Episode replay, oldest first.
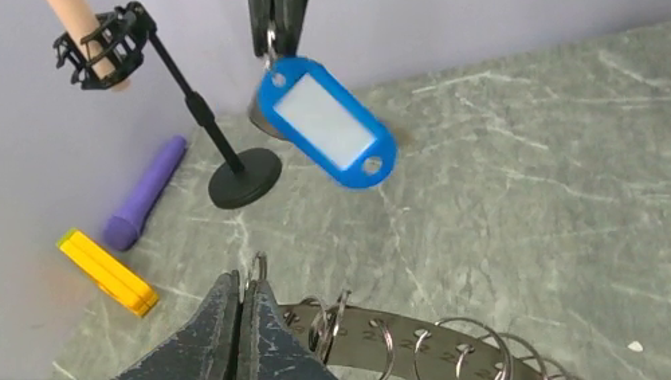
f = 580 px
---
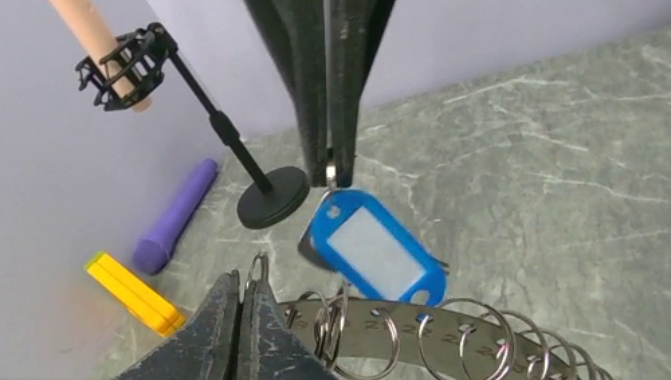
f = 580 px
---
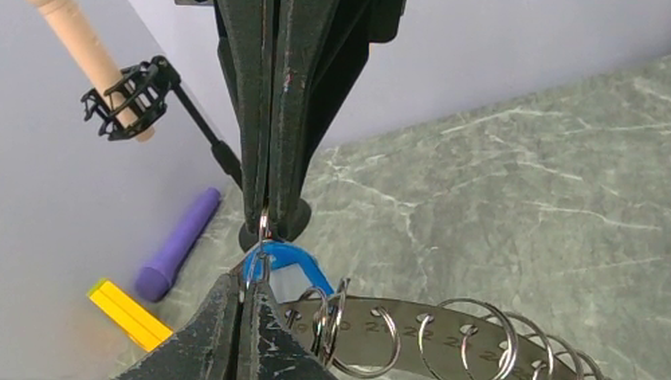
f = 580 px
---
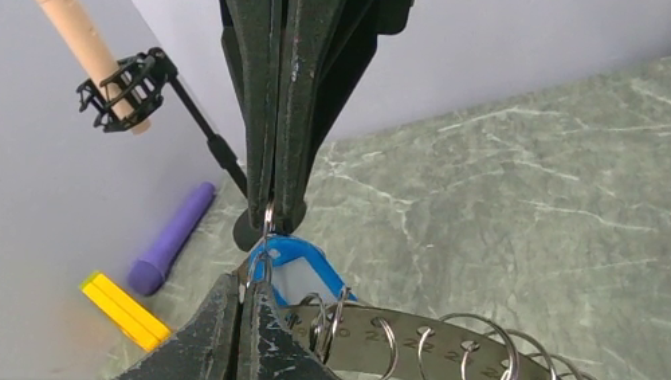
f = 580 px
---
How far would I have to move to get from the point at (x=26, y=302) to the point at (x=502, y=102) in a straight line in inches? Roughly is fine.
Around 25 inches, point to point.
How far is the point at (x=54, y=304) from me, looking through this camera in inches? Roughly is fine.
The camera is 27 inches from the point at (x=54, y=304).
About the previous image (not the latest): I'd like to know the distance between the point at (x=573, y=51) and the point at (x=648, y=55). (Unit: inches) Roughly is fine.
Approximately 3 inches.
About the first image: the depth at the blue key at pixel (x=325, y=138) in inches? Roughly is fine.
Its depth is about 7 inches.
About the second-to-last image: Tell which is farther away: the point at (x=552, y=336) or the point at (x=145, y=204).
The point at (x=145, y=204), I'd say.
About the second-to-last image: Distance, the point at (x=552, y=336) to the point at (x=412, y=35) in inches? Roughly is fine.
Roughly 18 inches in a straight line.
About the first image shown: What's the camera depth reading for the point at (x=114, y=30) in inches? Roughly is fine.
Roughly 24 inches from the viewpoint.
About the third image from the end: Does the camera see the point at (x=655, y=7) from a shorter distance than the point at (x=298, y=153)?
yes
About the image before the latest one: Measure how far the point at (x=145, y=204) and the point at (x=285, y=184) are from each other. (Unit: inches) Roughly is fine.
Estimated: 29 inches.
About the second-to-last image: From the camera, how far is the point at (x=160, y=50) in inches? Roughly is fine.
About 37 inches from the camera.
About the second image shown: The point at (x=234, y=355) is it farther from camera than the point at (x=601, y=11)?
no
